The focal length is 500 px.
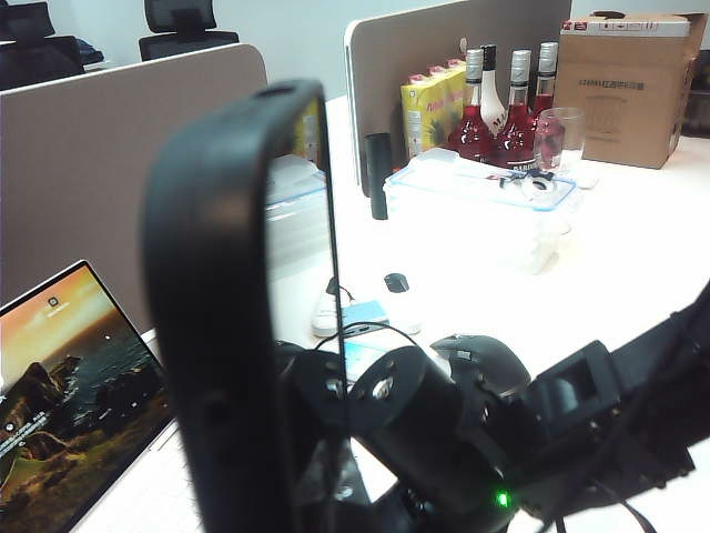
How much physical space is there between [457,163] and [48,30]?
9.432ft

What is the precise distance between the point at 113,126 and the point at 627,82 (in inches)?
38.81

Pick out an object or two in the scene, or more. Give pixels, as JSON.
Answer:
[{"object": "phone", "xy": [223, 312]}]

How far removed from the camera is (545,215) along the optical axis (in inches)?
27.97

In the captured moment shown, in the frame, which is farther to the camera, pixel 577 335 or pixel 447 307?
pixel 447 307

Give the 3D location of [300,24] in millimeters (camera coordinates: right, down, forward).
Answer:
(-368, -1386, 2890)

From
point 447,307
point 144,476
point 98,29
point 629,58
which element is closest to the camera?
point 144,476

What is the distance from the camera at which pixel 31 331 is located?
1.514 ft

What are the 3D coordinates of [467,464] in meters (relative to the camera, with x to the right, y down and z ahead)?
(0.055, 0.104, 0.267)

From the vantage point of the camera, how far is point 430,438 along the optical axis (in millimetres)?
259

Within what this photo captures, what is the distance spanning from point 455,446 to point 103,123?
1.711 feet

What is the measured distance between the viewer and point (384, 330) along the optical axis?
683 mm

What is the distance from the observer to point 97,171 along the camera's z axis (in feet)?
1.886

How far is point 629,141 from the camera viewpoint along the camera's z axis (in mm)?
1100

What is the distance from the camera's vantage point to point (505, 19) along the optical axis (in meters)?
1.313

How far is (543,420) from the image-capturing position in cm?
27.6

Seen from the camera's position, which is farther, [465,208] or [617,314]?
[465,208]

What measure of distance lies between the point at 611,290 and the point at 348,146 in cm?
87.3
